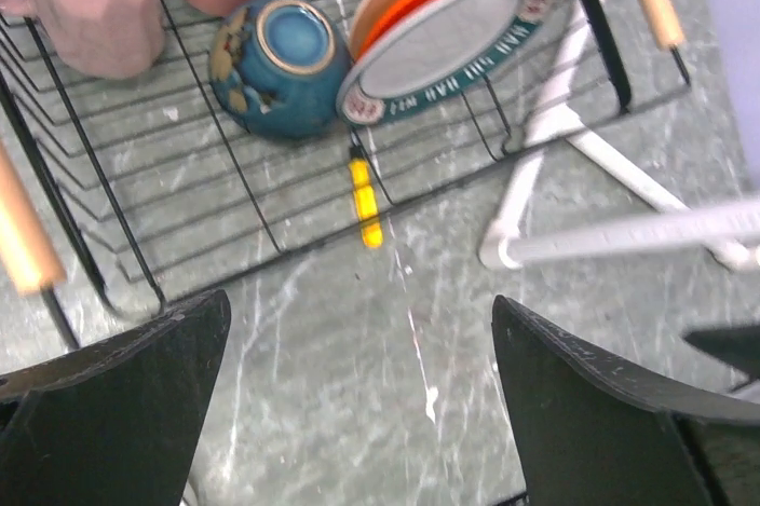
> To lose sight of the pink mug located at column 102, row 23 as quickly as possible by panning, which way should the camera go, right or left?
right
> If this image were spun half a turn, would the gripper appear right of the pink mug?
no
